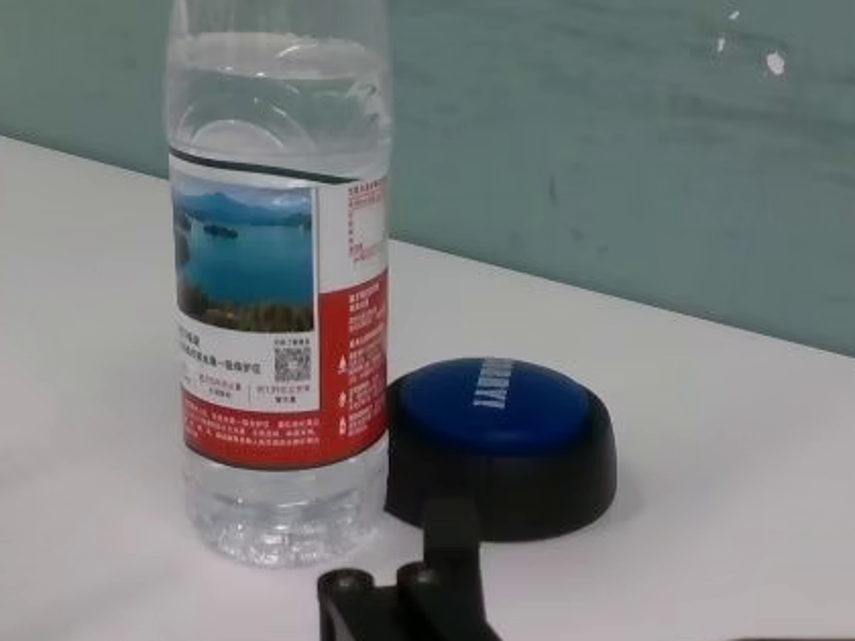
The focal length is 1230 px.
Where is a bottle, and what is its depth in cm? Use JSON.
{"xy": [277, 45], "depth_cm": 31.7}
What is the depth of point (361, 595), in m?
0.145
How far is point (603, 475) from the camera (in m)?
0.403
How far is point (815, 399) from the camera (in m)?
0.511
